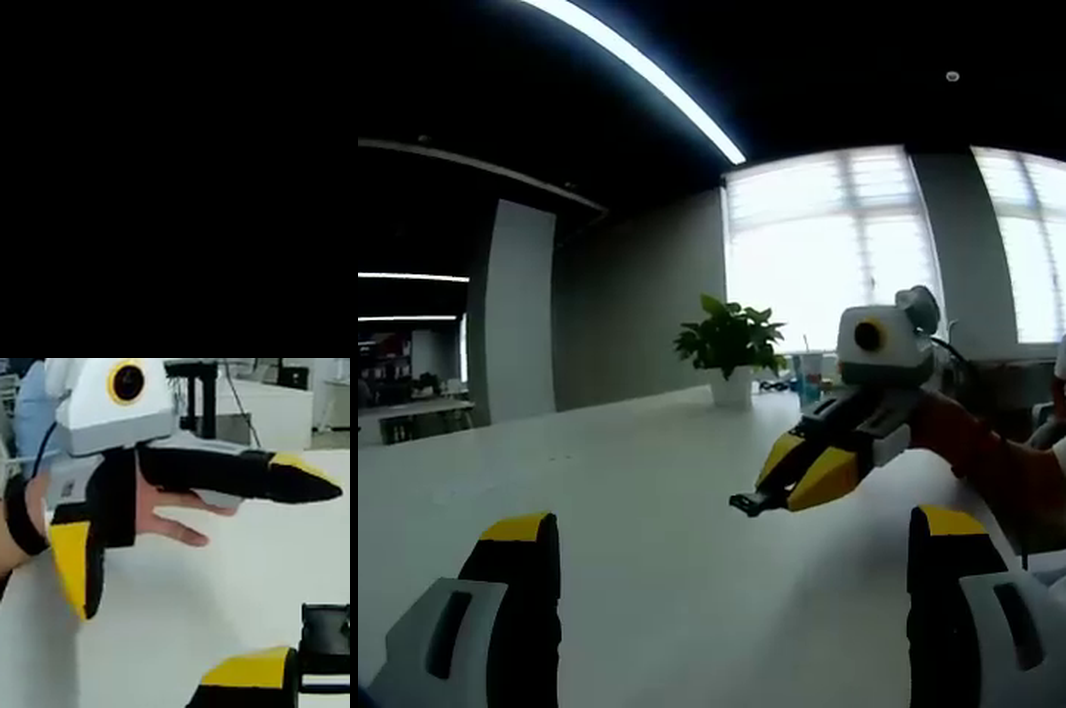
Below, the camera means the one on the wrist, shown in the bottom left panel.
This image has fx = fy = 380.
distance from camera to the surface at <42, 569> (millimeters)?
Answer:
331
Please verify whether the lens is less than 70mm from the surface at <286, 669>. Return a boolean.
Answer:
false
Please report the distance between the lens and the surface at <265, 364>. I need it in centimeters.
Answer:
513.0
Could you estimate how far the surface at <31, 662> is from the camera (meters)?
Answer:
0.226
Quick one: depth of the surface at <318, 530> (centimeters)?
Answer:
35.9
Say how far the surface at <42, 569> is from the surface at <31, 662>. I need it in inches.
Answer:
4.6
